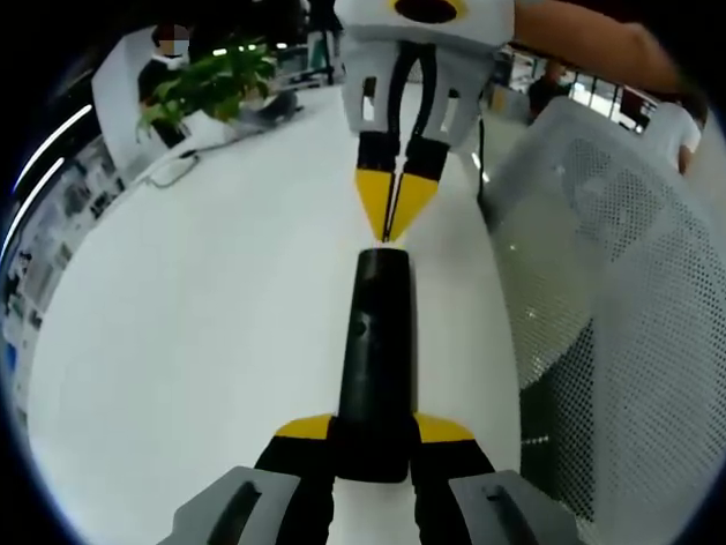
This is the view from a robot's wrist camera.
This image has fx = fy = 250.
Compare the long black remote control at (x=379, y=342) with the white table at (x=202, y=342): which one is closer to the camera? the long black remote control
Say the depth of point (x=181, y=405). 12.3 centimeters
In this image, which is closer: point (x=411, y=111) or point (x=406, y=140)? point (x=406, y=140)
